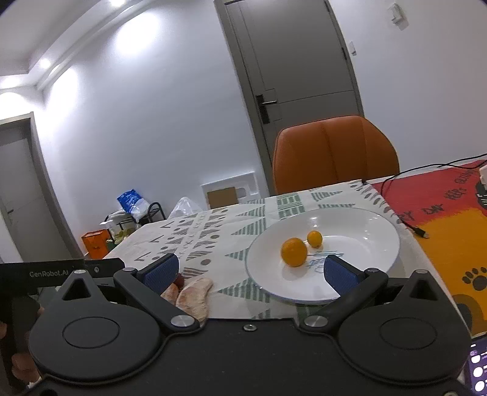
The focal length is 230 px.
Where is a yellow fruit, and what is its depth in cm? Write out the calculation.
Location: (293, 249)
Endpoints: (287, 239), (300, 265)
Size in pixels = sqrt((300 - 287)^2 + (265 - 239)^2) = 29 px
Real size ≈ 4.0 cm
Depth = focal length * real size / size in pixels = 230 * 4.0 / 29 = 31.7 cm
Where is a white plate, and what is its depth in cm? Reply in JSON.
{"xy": [361, 237], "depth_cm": 30.2}
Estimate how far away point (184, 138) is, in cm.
177.0
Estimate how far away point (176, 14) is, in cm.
137.8
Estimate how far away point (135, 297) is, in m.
0.065
